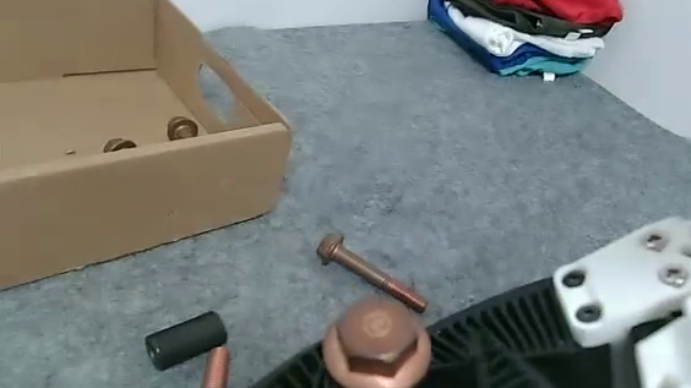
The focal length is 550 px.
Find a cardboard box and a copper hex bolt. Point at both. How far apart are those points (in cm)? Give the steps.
Cardboard box: at (102, 59), depth ≈ 40.9 cm
Copper hex bolt: at (180, 126), depth ≈ 37.5 cm
Gap in the image plane ≈ 9.1 cm
Depth gap = 40.9 - 37.5 = 3.4 cm
Distance = √(gap in the image plane² + depth gap²) = √(9.1² + 3.4²) = 9.7 cm
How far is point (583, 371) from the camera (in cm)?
12.8
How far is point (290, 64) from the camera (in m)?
0.512
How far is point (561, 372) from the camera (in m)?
0.130
